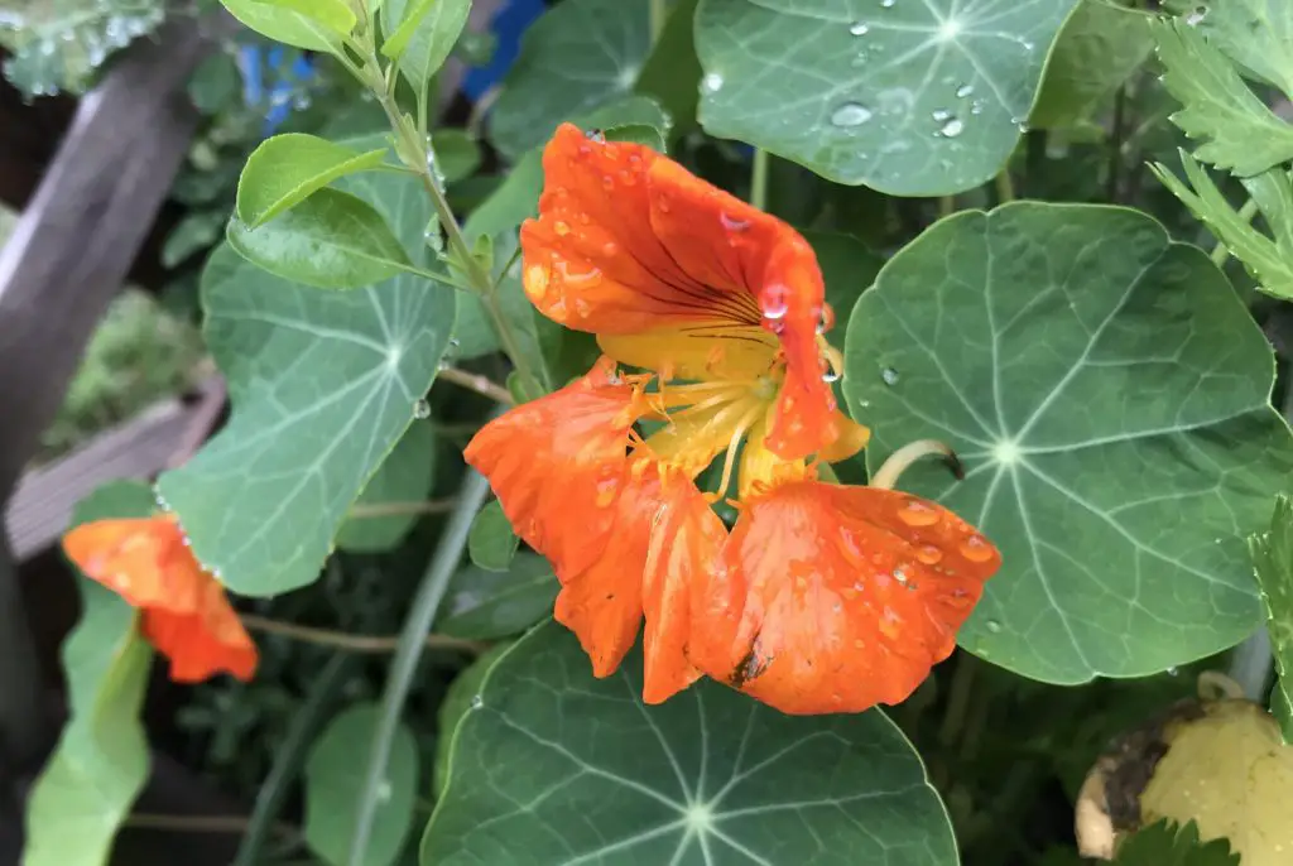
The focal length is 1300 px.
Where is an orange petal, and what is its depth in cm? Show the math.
Location: (839, 597)
Edge pixels: (691, 641), (995, 551)
Size in pixels = sqrt((995 - 691)^2 + (641 - 551)^2) = 317 px
Actual size: about 2.8 cm
Distance = focal length * actual size / size in pixels = 1300 * 2.8 / 317 = 11.5 cm
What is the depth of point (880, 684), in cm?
11.4
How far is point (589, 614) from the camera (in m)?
0.120
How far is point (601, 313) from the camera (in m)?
0.123
